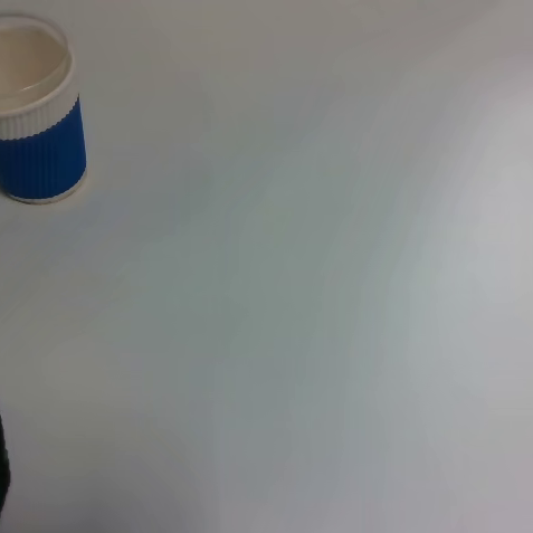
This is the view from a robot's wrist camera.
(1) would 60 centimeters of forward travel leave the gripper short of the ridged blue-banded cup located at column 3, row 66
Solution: no
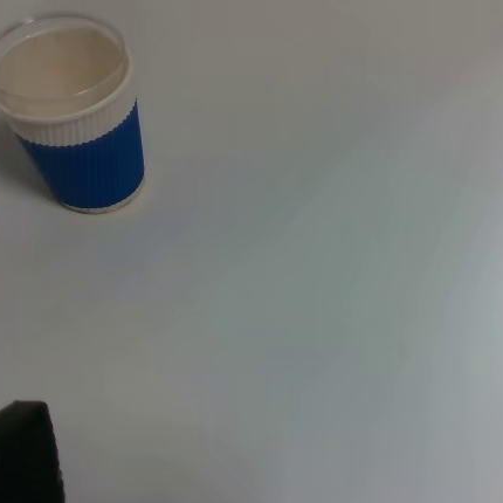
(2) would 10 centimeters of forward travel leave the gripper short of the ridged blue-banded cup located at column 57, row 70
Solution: yes
